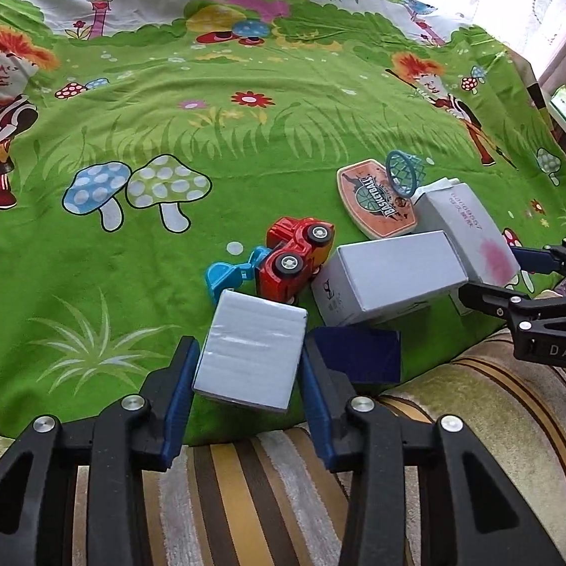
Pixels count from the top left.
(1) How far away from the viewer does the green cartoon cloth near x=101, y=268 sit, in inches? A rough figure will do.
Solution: It's about 6 in away.
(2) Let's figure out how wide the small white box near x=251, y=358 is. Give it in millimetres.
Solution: About 34 mm across.
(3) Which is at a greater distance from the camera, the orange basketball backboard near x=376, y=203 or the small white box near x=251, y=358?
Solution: Farther: the orange basketball backboard
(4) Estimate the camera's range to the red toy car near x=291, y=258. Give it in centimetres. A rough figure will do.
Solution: Looks like 15 cm.
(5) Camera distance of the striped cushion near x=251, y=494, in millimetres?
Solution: I'd estimate 86 mm.
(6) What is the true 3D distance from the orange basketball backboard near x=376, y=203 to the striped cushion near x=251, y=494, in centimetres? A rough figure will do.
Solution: I'd say 19 cm.
